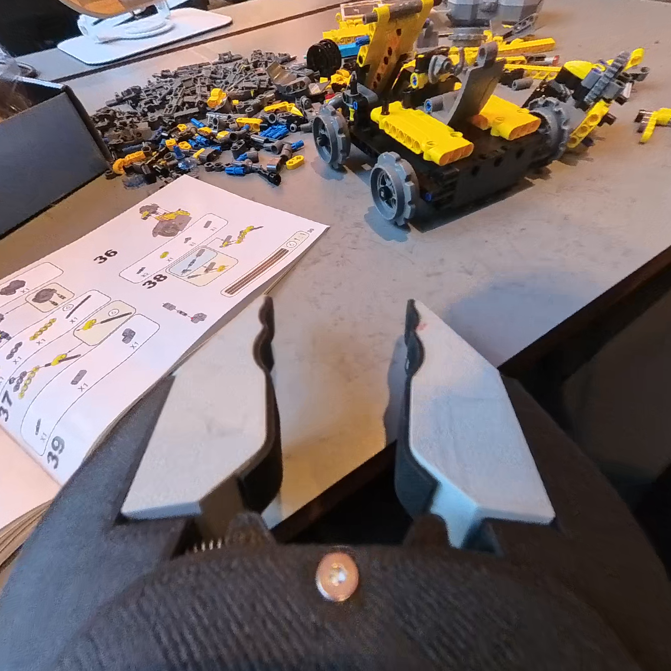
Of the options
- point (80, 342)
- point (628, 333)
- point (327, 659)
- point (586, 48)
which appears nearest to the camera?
point (327, 659)

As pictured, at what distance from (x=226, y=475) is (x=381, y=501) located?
8.4 centimetres

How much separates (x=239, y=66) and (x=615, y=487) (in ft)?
1.58

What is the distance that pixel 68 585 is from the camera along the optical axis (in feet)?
0.17

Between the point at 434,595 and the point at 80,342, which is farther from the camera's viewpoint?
the point at 80,342

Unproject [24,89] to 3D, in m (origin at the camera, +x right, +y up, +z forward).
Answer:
(-0.229, 0.182, 0.261)

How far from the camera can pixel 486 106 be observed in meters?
0.21

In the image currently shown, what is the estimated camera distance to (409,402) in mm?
85

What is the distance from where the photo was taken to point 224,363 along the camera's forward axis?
9.7 cm

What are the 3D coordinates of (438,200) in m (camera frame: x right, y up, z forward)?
(0.060, 0.078, 0.201)

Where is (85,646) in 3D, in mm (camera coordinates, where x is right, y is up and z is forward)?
(-31, -39, 44)

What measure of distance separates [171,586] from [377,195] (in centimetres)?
21.0

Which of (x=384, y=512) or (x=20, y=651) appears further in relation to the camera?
(x=384, y=512)

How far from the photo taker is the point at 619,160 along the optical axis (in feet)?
0.76

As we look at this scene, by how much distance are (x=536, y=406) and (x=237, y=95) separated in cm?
39.2

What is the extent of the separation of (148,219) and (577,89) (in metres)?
0.29

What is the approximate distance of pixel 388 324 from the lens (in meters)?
0.17

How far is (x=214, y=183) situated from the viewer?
0.861ft

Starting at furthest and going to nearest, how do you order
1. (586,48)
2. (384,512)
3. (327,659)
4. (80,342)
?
(586,48) > (80,342) > (384,512) > (327,659)

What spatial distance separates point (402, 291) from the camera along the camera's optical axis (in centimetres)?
18.3

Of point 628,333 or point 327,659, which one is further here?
point 628,333

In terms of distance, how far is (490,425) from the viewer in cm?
7.7

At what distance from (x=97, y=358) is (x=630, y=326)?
1.145 feet
